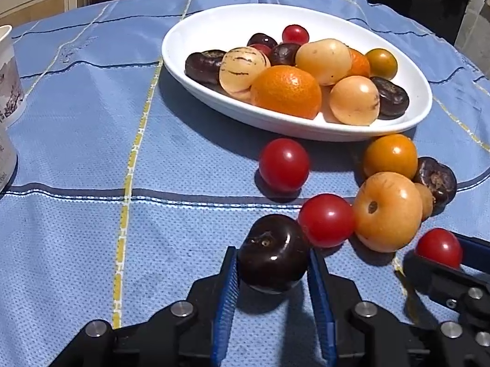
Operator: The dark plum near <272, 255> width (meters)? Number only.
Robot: 0.03
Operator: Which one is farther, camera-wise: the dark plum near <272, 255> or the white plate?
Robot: white plate
